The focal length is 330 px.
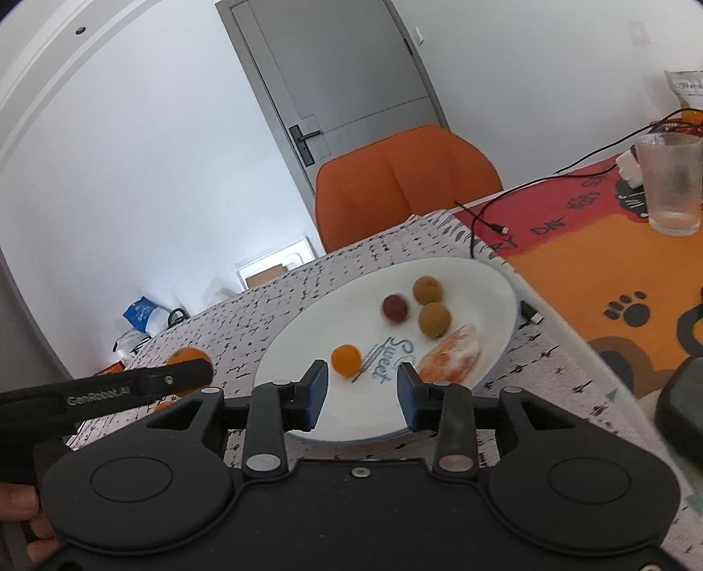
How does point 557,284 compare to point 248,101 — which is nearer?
point 557,284

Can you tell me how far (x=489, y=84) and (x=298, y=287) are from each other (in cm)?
107.0

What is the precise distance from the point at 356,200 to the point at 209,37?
1522 millimetres

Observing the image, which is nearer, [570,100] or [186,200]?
[570,100]

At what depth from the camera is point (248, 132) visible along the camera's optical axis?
1.532 metres

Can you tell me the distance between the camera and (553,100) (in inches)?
27.24

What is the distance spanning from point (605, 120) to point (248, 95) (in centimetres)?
161.7

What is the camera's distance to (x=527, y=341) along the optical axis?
209mm

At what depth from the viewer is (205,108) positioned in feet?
4.742

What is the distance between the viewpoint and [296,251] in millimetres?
1792

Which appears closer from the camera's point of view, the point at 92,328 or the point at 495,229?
the point at 495,229

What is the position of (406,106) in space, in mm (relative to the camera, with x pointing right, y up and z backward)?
(238, 976, -1531)

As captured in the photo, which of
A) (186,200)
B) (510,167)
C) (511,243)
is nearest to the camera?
(511,243)

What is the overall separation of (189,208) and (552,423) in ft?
6.449

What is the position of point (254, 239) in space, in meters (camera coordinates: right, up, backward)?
(-0.598, 0.291, -1.767)

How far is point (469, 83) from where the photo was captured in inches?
43.94

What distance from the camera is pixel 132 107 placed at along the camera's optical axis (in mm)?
1365

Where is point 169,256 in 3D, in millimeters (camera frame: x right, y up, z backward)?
(-1170, 211, -1757)

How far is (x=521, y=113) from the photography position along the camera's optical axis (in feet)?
2.923

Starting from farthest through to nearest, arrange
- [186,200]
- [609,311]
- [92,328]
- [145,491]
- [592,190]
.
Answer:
1. [92,328]
2. [186,200]
3. [592,190]
4. [609,311]
5. [145,491]

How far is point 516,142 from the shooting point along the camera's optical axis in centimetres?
102.3

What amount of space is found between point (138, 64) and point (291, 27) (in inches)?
37.65

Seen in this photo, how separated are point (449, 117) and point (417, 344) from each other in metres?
1.629
